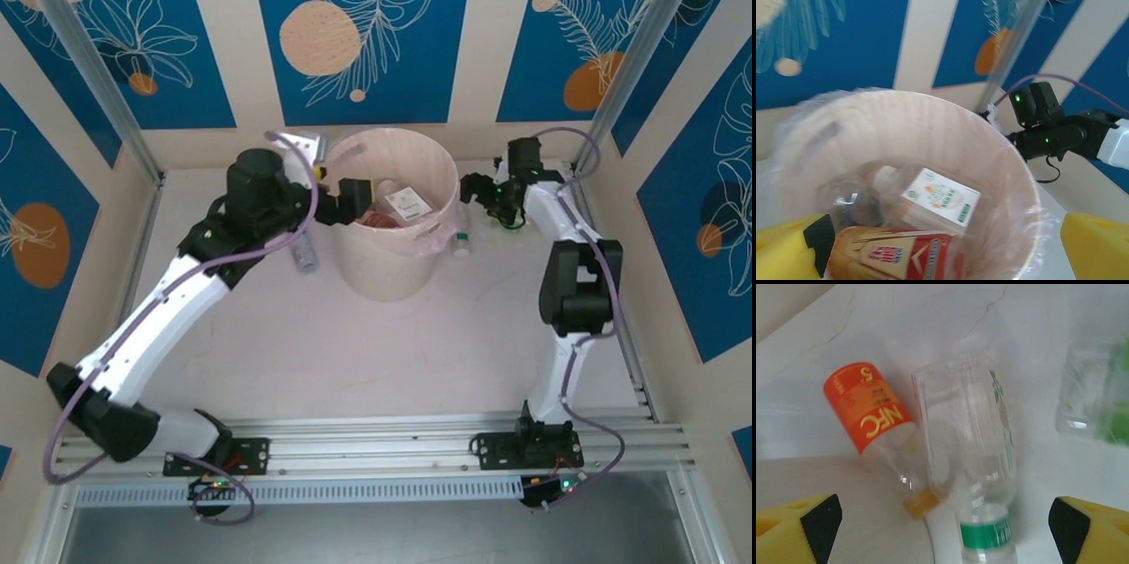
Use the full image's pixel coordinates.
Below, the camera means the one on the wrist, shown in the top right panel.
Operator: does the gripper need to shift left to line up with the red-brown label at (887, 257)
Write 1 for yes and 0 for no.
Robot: 1
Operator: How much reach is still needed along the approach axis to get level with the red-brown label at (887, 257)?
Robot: Approx. 80 mm.
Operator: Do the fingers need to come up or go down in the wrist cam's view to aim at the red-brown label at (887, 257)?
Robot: Needs to go down.
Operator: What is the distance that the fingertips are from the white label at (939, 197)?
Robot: The fingertips are 201 mm from the white label at (939, 197).
